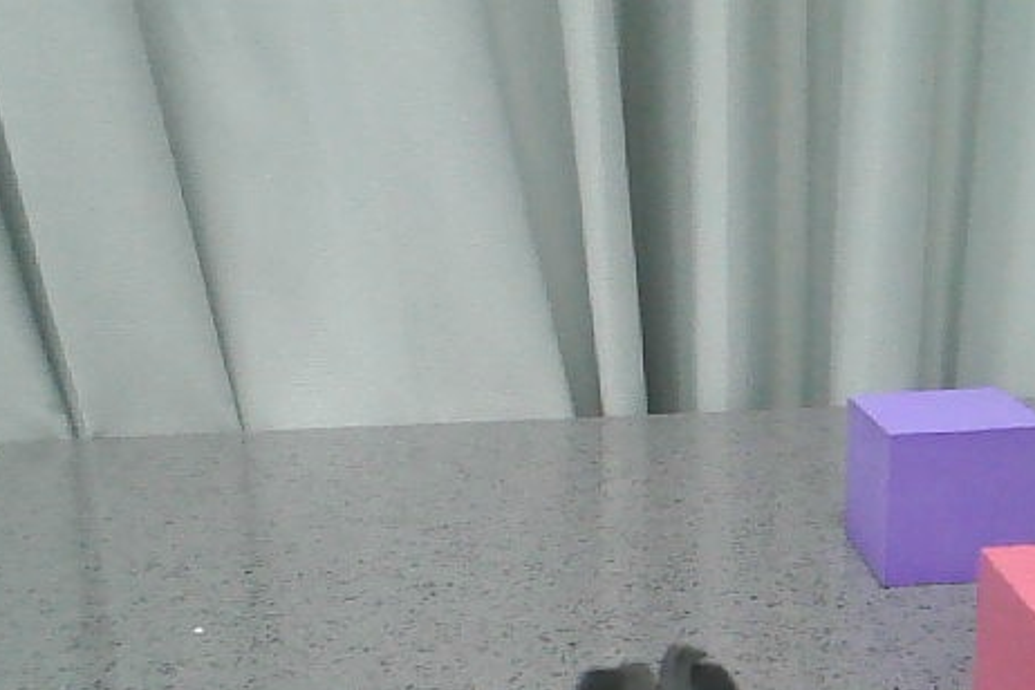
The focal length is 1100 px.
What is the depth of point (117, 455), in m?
0.614
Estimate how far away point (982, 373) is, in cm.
69.1
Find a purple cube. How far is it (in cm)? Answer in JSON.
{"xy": [950, 467], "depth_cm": 39.4}
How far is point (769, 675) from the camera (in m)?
0.347
